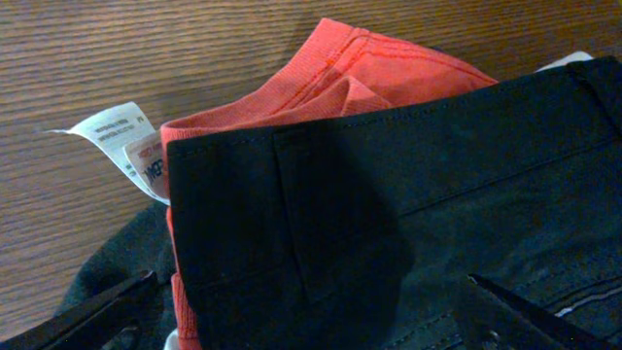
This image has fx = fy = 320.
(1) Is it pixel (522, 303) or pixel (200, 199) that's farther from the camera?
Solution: pixel (200, 199)
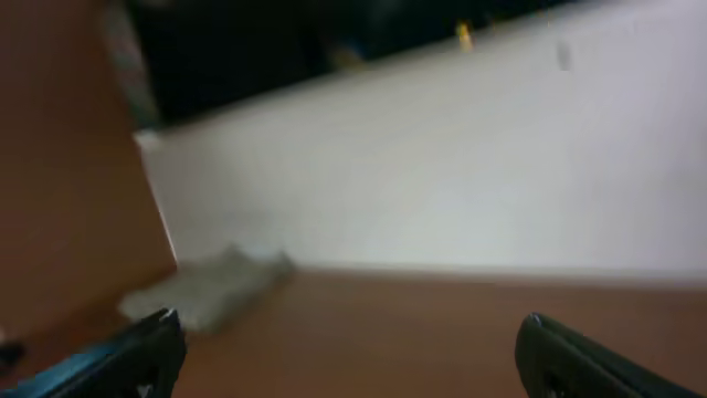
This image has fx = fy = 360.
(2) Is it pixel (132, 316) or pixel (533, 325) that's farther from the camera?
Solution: pixel (132, 316)
